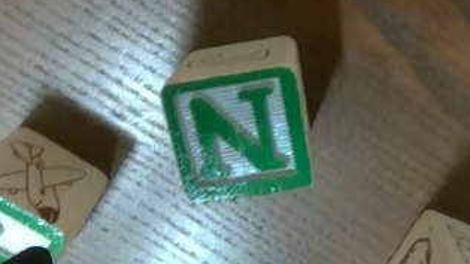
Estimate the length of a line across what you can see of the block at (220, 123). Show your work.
Actual size ≈ 2.9 cm
Endpoints: (170, 131), (304, 110)
Size in the image = √((304 − 170)² + (131 − 110)²) = 136 px
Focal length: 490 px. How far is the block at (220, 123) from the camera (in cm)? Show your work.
Depth = focal length × actual size / size in the image = 490 × 2.9 / 136 = 10.4 cm
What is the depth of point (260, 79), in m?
0.101
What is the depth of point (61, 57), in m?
0.133
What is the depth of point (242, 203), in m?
0.146
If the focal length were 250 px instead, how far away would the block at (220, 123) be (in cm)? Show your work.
Depth = focal length × actual size / size in the image = 250 × 2.9 / 136 = 5.3 cm
